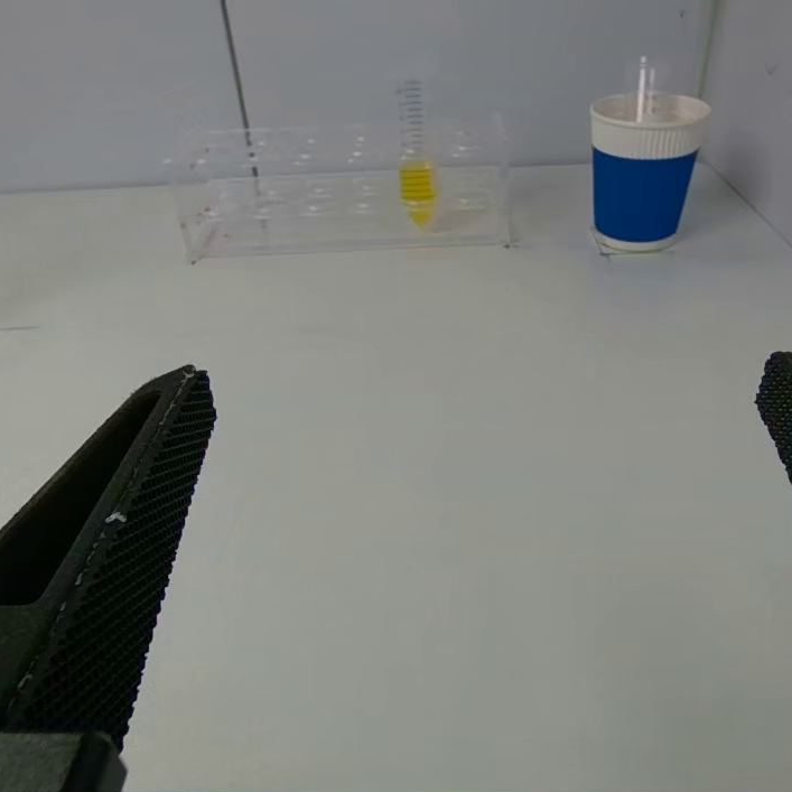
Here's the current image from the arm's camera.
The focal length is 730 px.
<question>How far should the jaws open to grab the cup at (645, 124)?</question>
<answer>approximately 0.063 meters</answer>
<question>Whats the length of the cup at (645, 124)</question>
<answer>approximately 0.108 meters</answer>
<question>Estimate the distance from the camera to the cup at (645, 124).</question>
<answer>approximately 0.451 meters</answer>
